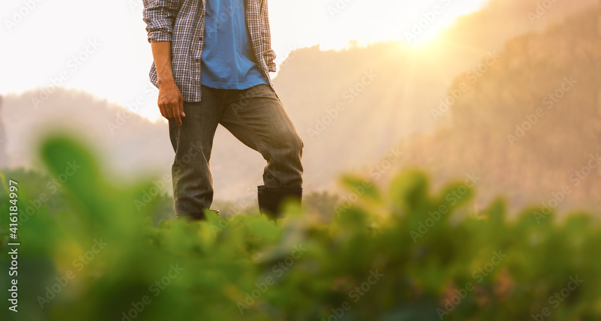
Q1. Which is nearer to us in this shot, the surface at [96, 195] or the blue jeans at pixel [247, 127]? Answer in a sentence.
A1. For the surface at [96, 195] versus the blue jeans at pixel [247, 127], closer to the camera is the surface at [96, 195].

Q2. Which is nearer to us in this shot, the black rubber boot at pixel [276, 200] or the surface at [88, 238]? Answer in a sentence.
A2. For the black rubber boot at pixel [276, 200] versus the surface at [88, 238], closer to the camera is the surface at [88, 238].

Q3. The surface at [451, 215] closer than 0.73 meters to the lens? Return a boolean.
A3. False

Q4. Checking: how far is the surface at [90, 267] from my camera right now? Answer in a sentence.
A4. The camera is separated from the surface at [90, 267] by 1.094 meters.

